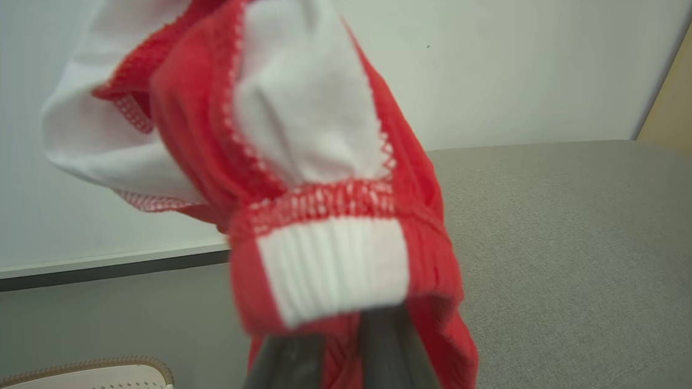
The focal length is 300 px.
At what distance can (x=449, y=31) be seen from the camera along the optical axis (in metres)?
0.660

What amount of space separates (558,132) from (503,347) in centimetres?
83.7

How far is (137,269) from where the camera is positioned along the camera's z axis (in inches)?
28.97

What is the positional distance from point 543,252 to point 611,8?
0.790 metres

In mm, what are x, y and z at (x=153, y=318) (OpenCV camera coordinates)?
(-427, 275, 637)

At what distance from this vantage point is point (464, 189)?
0.458 m

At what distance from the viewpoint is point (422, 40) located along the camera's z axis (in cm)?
65.7

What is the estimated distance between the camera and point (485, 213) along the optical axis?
39.6 centimetres

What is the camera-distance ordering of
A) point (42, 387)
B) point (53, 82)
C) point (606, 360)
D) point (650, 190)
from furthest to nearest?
point (53, 82) > point (650, 190) > point (42, 387) > point (606, 360)

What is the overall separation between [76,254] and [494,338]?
2.906 ft

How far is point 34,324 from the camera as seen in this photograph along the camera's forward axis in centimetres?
60.2

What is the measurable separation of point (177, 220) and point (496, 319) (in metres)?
0.702

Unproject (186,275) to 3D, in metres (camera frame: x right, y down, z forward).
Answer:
(-0.413, 0.210, 0.754)

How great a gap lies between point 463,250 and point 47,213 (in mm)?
840

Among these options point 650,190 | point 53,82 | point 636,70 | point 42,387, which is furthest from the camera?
point 636,70

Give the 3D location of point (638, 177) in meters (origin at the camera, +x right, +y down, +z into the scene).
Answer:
(0.528, -0.033, 0.500)

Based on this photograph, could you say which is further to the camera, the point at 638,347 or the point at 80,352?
the point at 80,352

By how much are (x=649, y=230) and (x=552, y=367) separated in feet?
0.922

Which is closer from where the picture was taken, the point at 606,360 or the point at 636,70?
the point at 606,360

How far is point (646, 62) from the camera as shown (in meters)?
0.799

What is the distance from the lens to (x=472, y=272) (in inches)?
12.04

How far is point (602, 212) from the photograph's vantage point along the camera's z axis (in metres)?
0.396

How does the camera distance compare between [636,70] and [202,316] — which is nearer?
[202,316]
